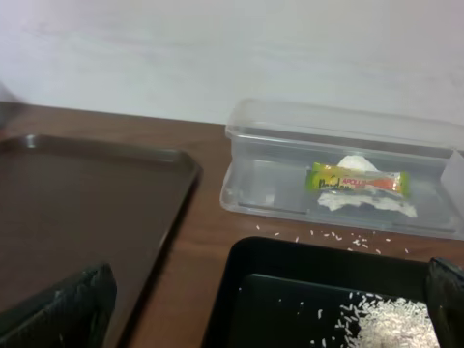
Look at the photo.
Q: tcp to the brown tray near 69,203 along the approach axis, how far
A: Around 0.249 m to go.
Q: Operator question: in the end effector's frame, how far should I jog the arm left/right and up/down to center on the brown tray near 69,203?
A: The sideways and vertical offset from the gripper's axis to the brown tray near 69,203 is 0.233 m to the left and 0.117 m down.
